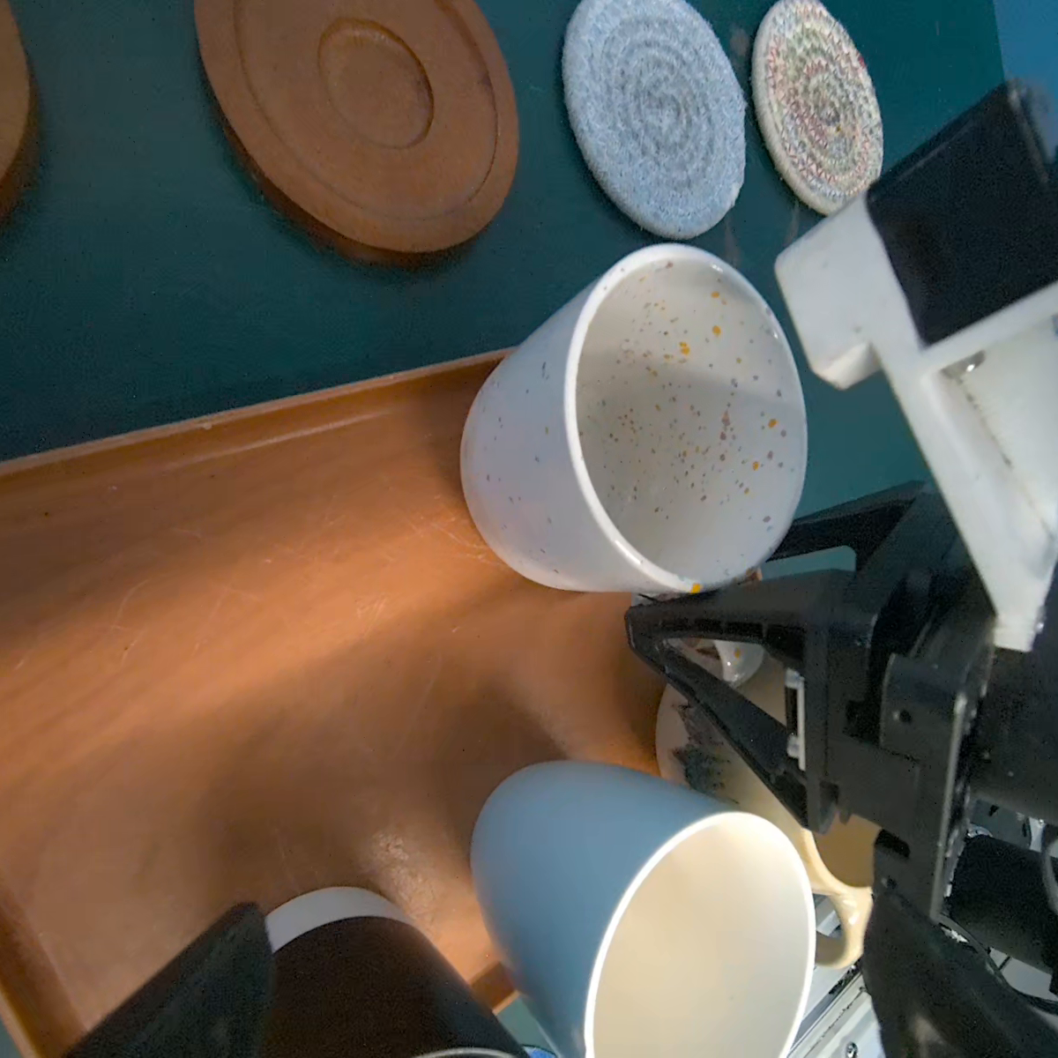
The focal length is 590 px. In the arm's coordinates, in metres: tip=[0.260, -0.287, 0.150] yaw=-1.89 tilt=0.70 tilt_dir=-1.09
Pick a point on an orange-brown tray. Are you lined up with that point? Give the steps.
Orange-brown tray: at (189, 670)
Where the gripper would land if lowered vertically: (365, 738)
Error right in the image: about -0.052 m
Error up in the image: about 0.027 m
Image right, in the arm's axes = (cos(yaw), sin(yaw)) = (cos(-1.89), sin(-1.89)) = (-0.314, -0.949)
Image up, in the arm's axes = (-sin(yaw), cos(yaw)) = (0.949, -0.314)
Move = error right * image right + error up * image up = -0.052 * (-0.314, -0.949) + 0.027 * (0.949, -0.314) = (0.042, 0.041) m
New position = tip + move = (0.260, -0.287) + (0.042, 0.041) = (0.302, -0.246) m
Length of the move = sqrt(0.042^2 + 0.041^2) = 0.059 m
Lined up (within 0.02 m)? 0.059 >= 0.02, so no
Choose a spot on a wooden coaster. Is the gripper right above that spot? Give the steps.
Wooden coaster: at (366, 100)
Where the gripper would land if lowered vertically: (365, 738)
Error right in the image: about -0.001 m
Error up in the image: about 0.206 m
Image right, in the arm's axes = (cos(yaw), sin(yaw)) = (cos(-1.89), sin(-1.89)) = (-0.314, -0.949)
Image up, in the arm's axes = (-sin(yaw), cos(yaw)) = (0.949, -0.314)
Move = error right * image right + error up * image up = -0.001 * (-0.314, -0.949) + 0.206 * (0.949, -0.314) = (0.196, -0.064) m
New position = tip + move = (0.260, -0.287) + (0.196, -0.064) = (0.456, -0.351) m
Length of the move = sqrt(0.196^2 + (-0.064)^2) = 0.206 m
Lined up (within 0.02 m)? 0.206 >= 0.02, so no
